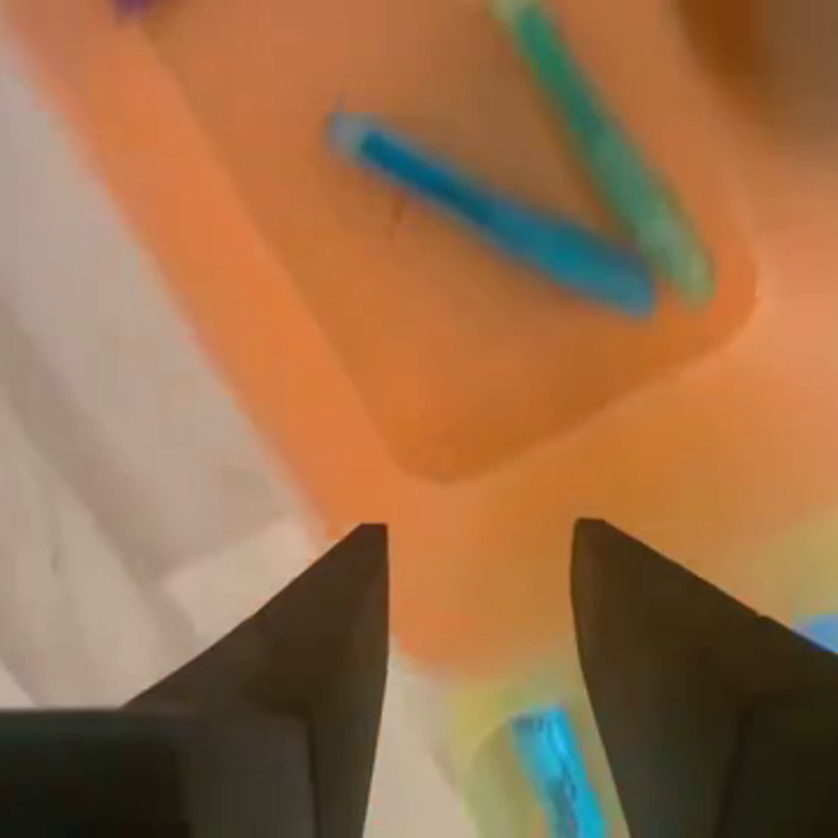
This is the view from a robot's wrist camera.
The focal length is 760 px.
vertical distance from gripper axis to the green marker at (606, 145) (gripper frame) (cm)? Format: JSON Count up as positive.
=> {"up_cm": 5.5}
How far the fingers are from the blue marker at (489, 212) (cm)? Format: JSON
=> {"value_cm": 9.7}
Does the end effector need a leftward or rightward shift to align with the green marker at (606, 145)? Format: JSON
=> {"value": "right"}
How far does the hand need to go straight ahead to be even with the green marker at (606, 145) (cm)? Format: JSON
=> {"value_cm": 9.3}
